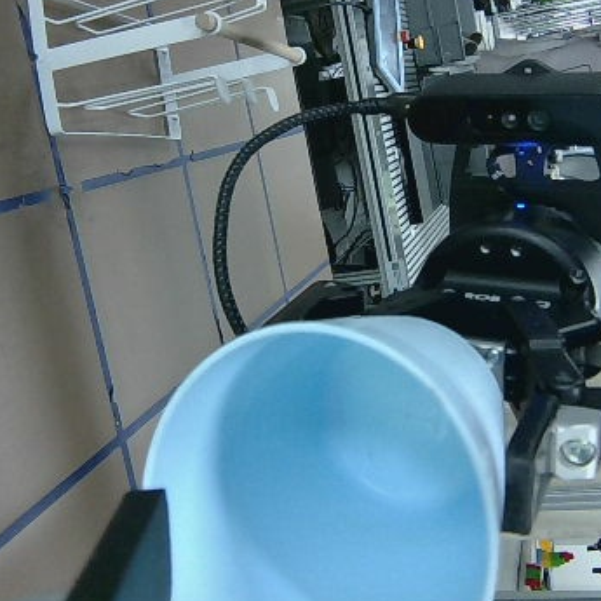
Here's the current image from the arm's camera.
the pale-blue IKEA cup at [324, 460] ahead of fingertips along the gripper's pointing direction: 0.061 m
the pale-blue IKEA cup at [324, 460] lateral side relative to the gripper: left
